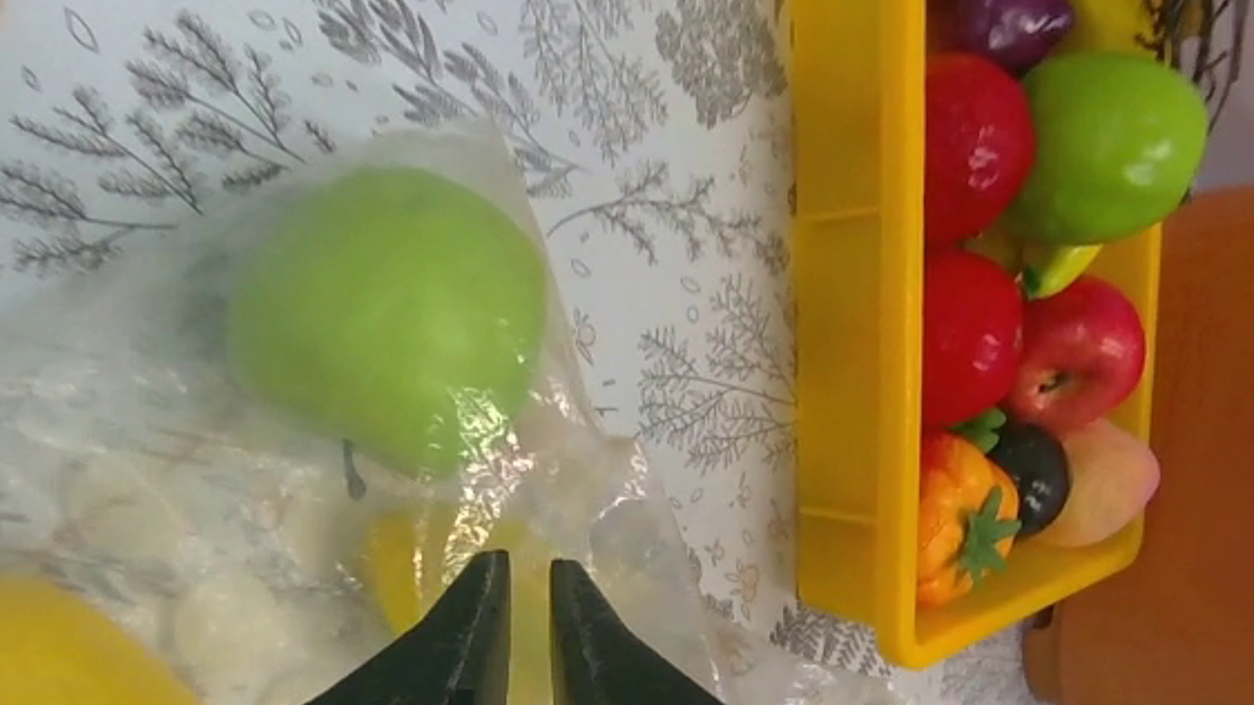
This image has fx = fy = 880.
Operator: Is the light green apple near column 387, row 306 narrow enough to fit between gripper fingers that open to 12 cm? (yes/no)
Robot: Yes.
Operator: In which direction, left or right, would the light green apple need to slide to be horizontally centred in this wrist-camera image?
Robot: Right.
